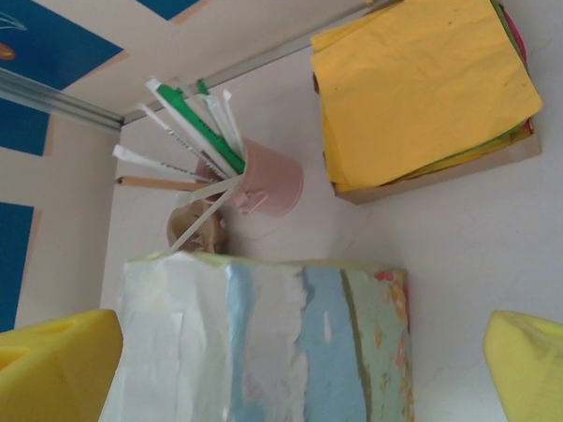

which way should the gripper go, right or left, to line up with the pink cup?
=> Left.
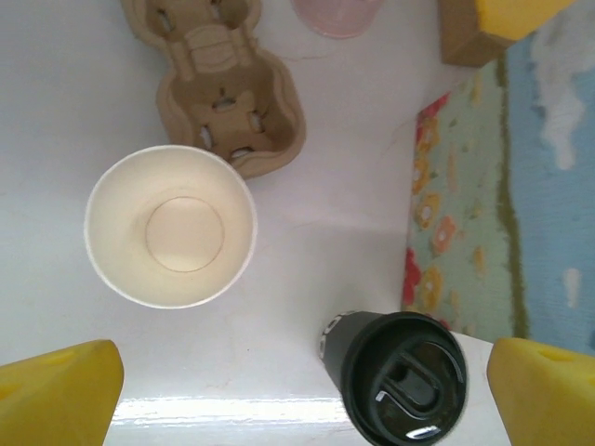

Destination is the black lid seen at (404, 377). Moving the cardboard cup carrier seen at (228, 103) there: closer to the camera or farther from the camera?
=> Closer.
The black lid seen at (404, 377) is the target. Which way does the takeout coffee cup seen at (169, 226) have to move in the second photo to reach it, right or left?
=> Right.
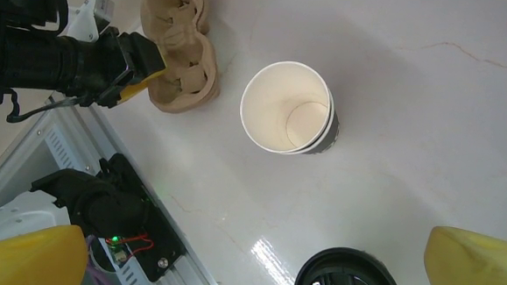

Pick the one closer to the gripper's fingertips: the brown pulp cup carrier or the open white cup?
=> The open white cup.
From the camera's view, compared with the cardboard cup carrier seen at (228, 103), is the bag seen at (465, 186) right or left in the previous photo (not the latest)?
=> Right.
